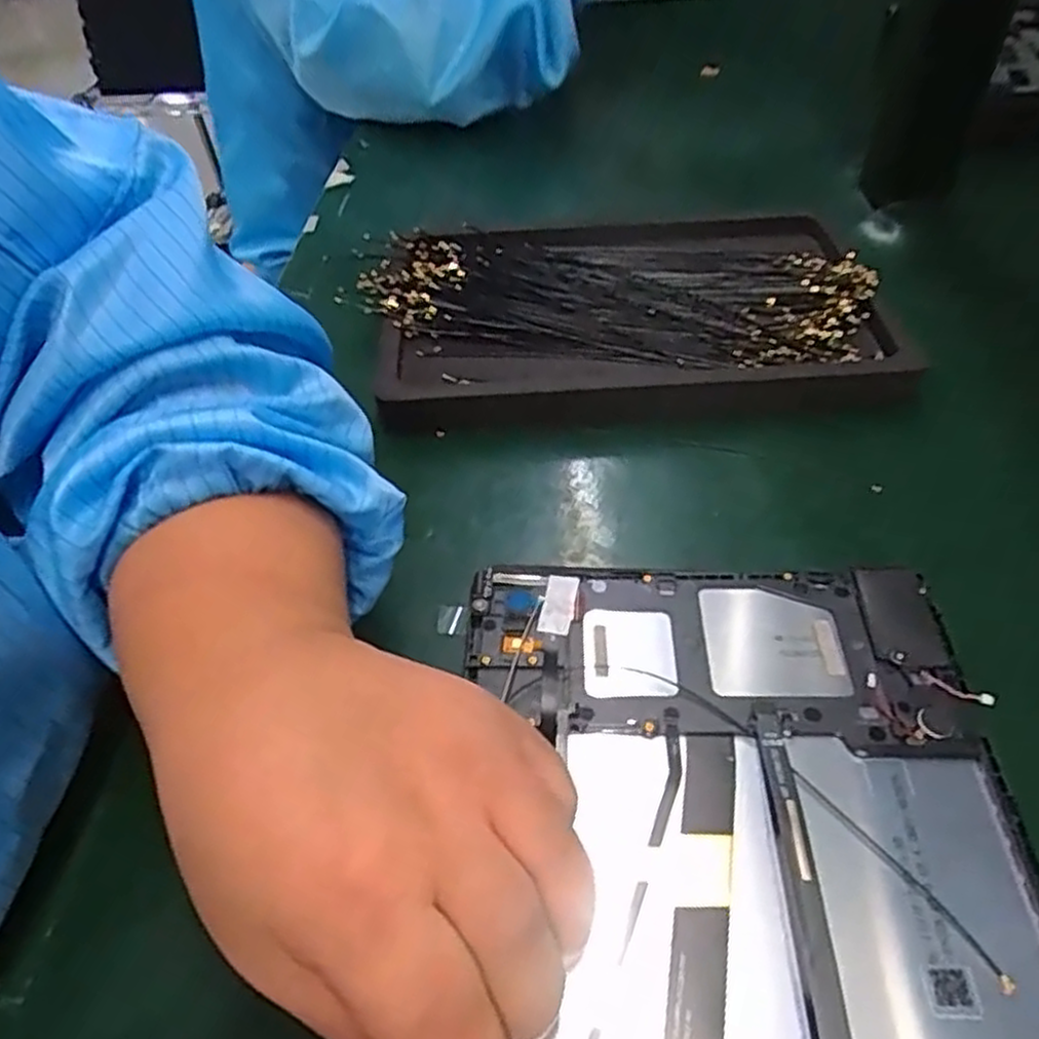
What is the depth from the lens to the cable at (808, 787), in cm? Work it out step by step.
Opposite edges: (640, 668), (1016, 985)
True size across the line of sight ≈ 13.2 cm
Size in pixels = sqrt((1016 - 640)^2 + (985 - 668)^2) = 492 px
Focal length ≈ 790 px
Distance from the camera = focal length * true size / size in pixels = 790 * 13.2 / 492 = 21.2 cm
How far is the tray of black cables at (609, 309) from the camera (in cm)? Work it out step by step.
Opposite edges: (376, 372), (920, 349)
True size across the line of sight ≈ 27.2 cm
Size in pixels = sqrt((920 - 376)^2 + (372 - 349)^2) = 544 px
Distance from the camera = focal length * true size / size in pixels = 790 * 27.2 / 544 = 39.5 cm
